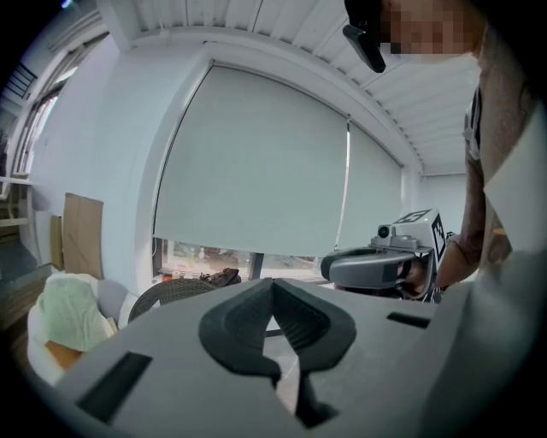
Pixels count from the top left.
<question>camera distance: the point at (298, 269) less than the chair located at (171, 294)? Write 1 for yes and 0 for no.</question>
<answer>0</answer>
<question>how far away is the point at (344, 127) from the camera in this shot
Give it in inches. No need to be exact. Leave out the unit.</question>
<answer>51</answer>
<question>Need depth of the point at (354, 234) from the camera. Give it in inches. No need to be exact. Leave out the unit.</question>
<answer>56</answer>
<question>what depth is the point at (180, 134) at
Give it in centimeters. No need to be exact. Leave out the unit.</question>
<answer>81</answer>
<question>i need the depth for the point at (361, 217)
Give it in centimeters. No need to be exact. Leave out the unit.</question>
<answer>145</answer>
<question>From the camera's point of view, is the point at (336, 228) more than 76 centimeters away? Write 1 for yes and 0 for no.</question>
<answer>1</answer>
